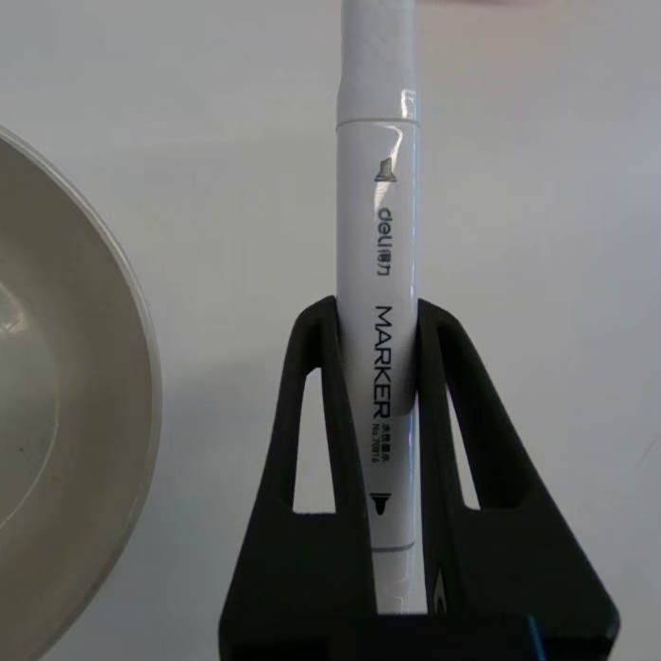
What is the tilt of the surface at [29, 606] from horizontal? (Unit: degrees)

79

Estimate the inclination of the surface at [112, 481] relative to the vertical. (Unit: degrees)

9

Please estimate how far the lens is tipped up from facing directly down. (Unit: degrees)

29

